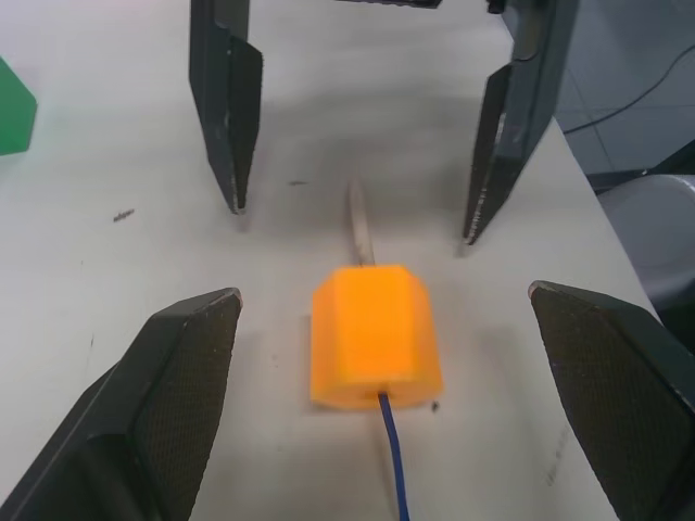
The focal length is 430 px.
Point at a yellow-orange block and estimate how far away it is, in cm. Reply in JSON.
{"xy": [373, 326], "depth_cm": 9.5}
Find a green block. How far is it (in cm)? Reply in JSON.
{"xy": [17, 103], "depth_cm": 16.4}
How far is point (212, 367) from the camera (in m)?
0.08
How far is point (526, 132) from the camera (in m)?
0.11
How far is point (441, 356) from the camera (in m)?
0.12
